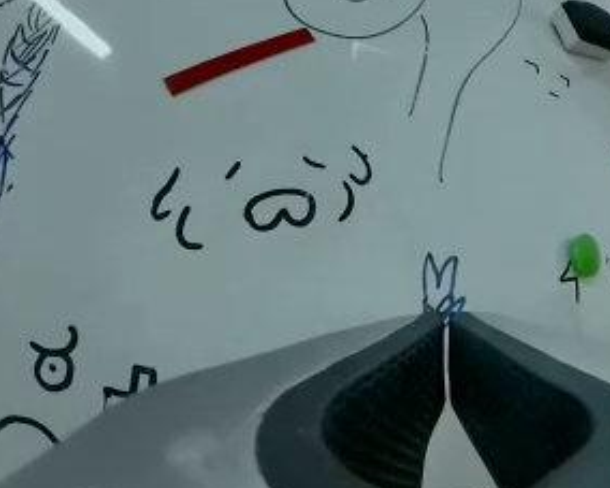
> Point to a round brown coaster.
round brown coaster not visible
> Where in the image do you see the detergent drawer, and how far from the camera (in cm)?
no detergent drawer visible
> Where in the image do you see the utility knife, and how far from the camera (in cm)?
utility knife not visible
